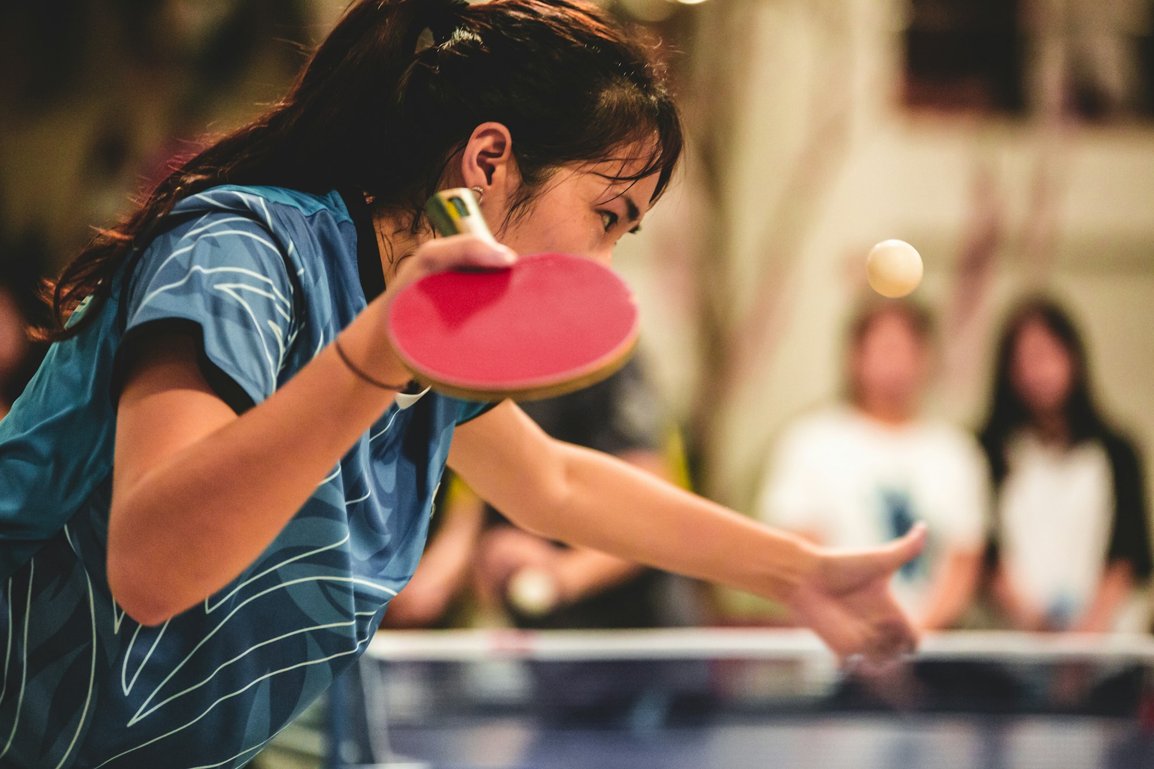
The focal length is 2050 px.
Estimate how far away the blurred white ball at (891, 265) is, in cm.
257.6
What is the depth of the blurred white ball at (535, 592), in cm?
598.4
